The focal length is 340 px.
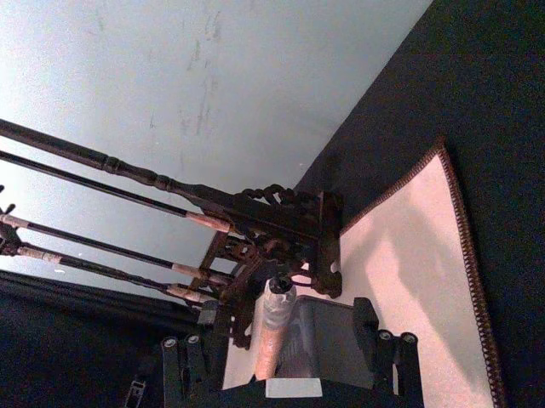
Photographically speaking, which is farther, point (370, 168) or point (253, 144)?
point (253, 144)

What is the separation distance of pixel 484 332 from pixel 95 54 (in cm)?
42.6

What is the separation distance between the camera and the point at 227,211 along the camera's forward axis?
0.913ft

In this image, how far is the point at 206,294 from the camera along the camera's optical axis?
1.506ft

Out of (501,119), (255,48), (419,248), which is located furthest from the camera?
(255,48)

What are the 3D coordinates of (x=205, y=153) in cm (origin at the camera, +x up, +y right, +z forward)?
(7.4, -9.4, 48.4)

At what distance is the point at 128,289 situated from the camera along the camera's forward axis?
104.9 centimetres

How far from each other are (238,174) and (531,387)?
16.99 inches

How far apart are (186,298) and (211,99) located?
0.264m

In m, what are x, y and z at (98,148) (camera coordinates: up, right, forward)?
(0.084, -0.258, 0.500)

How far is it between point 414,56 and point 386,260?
17.5cm

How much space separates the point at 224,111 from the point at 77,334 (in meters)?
0.943

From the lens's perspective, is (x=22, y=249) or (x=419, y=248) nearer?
(x=419, y=248)

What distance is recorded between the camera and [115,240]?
30.38 inches

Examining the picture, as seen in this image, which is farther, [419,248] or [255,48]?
[255,48]

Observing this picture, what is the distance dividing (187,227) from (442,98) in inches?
21.38

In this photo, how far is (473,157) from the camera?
0.603 ft

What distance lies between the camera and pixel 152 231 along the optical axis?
70.7 centimetres

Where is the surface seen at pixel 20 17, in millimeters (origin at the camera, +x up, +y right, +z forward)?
(193, -258, 342)

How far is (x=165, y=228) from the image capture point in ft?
2.261

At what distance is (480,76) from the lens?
0.197 meters

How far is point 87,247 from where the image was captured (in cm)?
83.0

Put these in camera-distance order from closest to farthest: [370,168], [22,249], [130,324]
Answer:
[370,168]
[22,249]
[130,324]
